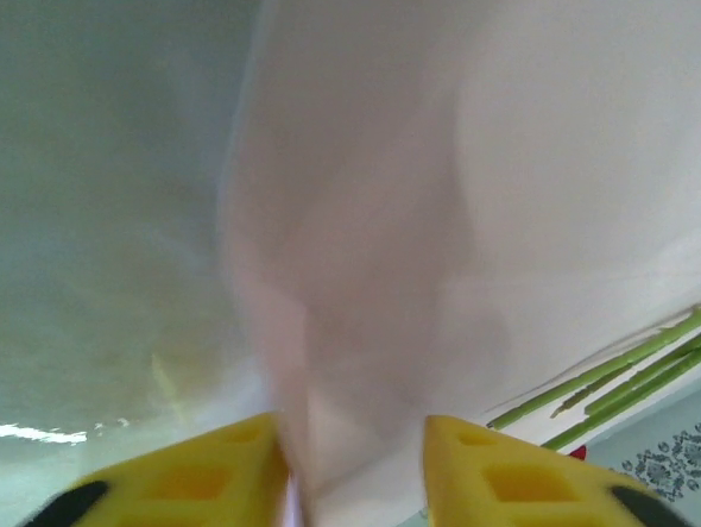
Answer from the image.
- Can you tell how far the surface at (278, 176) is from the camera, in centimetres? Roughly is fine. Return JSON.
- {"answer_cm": 6}
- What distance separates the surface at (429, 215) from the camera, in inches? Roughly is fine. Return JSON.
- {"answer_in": 3}
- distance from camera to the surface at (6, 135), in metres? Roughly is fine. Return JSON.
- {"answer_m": 0.04}
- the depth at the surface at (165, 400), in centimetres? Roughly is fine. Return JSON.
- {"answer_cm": 9}
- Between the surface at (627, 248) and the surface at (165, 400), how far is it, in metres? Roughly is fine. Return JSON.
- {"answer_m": 0.12}
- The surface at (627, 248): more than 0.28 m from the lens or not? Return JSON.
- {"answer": false}
